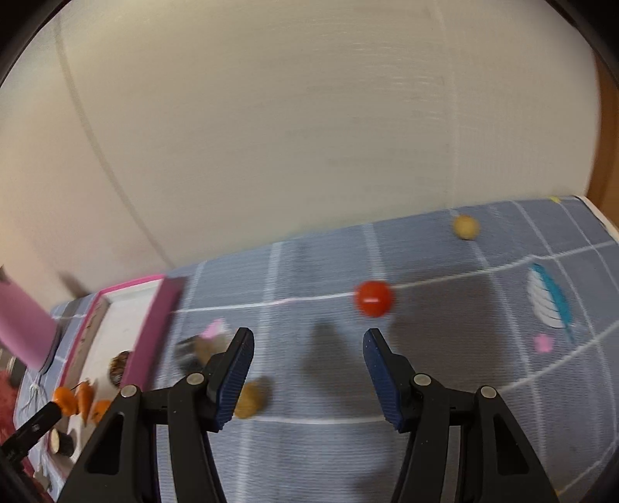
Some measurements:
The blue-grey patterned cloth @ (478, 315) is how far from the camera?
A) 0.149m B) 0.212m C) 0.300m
A
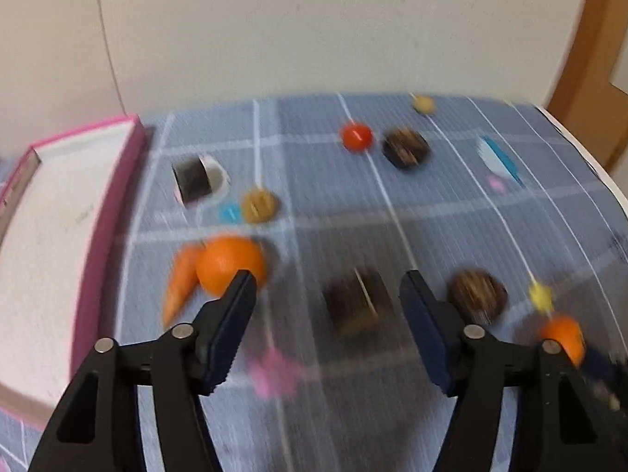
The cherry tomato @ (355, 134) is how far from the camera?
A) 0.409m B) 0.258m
B
